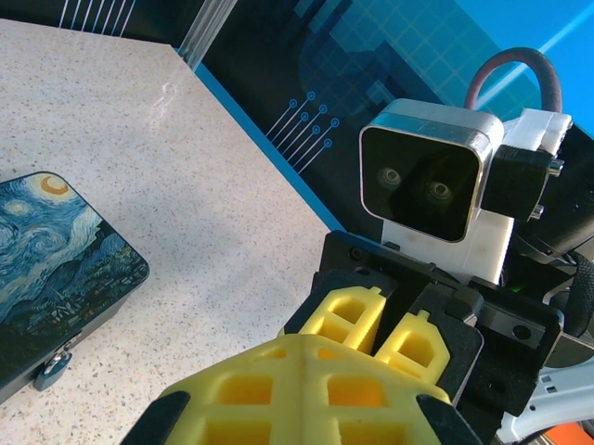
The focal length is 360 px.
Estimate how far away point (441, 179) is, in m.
0.122
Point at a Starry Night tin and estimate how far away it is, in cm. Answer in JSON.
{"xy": [69, 271], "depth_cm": 27.1}
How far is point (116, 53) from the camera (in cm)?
61.2
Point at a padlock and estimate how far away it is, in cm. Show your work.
Location: (52, 371)
Edge pixels: (35, 387), (70, 353)
Size in pixels = √((70 - 35)² + (387 - 353)²) = 49 px
True size ≈ 3.8 cm
Depth = focal length × true size / size in pixels = 360 × 3.8 / 49 = 27.9 cm
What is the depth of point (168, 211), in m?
0.473
